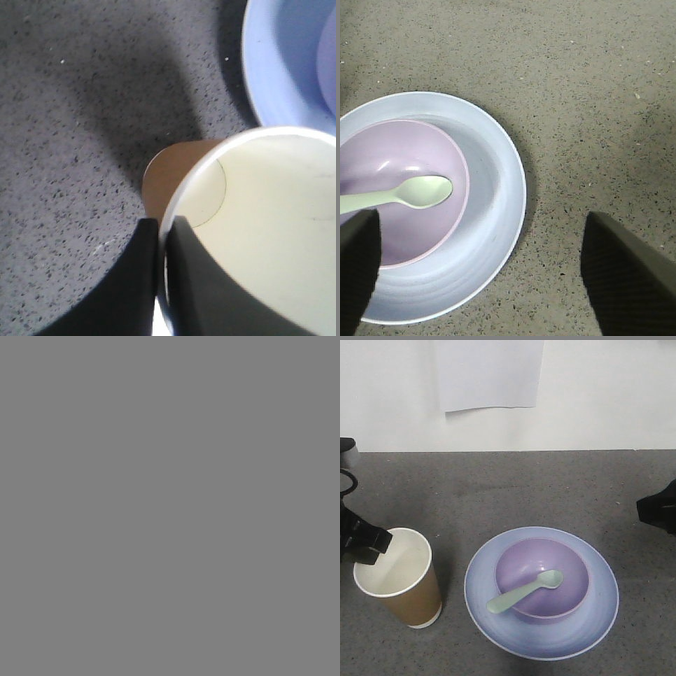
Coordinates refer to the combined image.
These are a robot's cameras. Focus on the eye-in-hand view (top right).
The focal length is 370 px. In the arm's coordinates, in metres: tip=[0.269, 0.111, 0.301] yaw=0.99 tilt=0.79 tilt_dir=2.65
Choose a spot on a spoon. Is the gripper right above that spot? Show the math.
Spoon: at (358, 199)
Spot straight below the gripper: (502, 282)
Error right in the image ≈ -0.121 m
Error up in the image ≈ 0.064 m
Image right, in the arm's axes = (cos(yaw), sin(yaw)) = (cos(0.99), sin(0.99)) = (0.549, 0.836)
Image up, in the arm's axes = (-sin(yaw), cos(yaw)) = (-0.836, 0.549)
Move = error right × image right + error up × image up = -0.121 × (0.549, 0.836) + 0.064 × (-0.836, 0.549) = (-0.120, -0.066) m
Target = tip + move = (0.269, 0.111) + (-0.120, -0.066) = (0.149, 0.045) m
Length of the move = √((-0.120)² + (-0.066)²) = 0.137 m
Lined up (within 0.02 m)? 0.137 ≥ 0.02, so no
